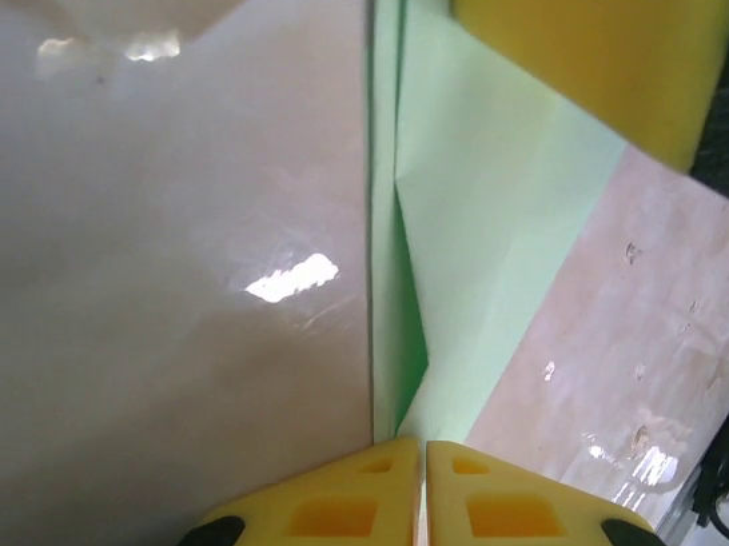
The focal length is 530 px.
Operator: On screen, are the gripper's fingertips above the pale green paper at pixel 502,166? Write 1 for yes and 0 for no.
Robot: 0.
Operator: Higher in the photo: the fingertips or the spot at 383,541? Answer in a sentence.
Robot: The fingertips are higher in the photo.
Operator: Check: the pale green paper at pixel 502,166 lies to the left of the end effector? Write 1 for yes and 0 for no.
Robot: 0
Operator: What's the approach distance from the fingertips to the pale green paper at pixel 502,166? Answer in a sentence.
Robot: Ignoring sideways offset, the pale green paper at pixel 502,166 is ahead of the fingertips along the gripper's axis by 2.1cm.
